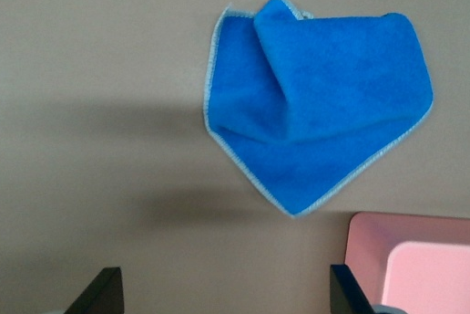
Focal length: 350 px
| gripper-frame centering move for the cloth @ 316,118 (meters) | 0.066 to the right and 0.064 up |
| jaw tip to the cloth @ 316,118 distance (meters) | 0.164 |
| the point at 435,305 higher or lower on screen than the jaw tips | lower |
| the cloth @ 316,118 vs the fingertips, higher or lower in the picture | higher |
